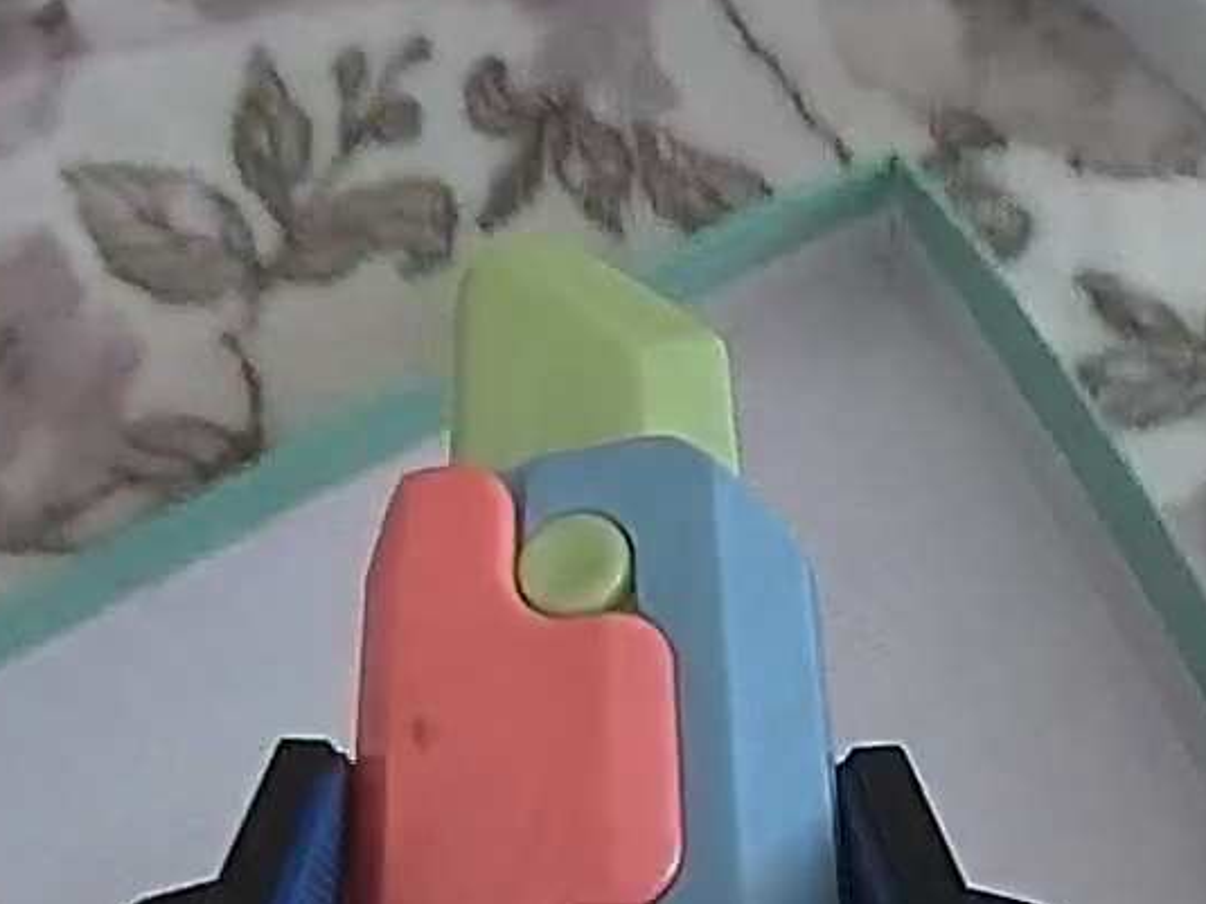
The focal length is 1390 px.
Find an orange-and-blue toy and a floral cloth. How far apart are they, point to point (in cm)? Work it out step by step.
Orange-and-blue toy: at (591, 783), depth: about 11.2 cm
Floral cloth: at (116, 143), depth: about 27.5 cm
Offset in the image plane: about 13.0 cm
Depth offset = 27.5 - 11.2 = 16.3 cm
Distance = sqrt(offset in the image plane^2 + depth offset^2) = sqrt(13.0^2 + 16.3^2) = 20.8 cm
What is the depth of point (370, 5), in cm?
27.3
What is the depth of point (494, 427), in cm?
14.2
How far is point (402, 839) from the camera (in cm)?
11.2
